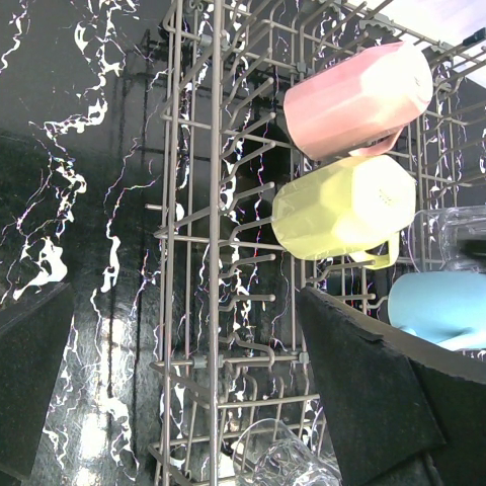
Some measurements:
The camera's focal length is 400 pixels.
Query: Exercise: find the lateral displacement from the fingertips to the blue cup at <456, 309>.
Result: 25.5 cm right
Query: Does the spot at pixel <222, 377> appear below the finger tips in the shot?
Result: yes
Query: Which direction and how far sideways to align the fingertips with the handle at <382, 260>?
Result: 18.3 cm right
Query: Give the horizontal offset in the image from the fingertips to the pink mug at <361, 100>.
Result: 14.7 cm right
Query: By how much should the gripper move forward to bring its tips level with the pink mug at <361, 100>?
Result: 23.2 cm
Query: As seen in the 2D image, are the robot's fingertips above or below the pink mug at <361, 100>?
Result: below
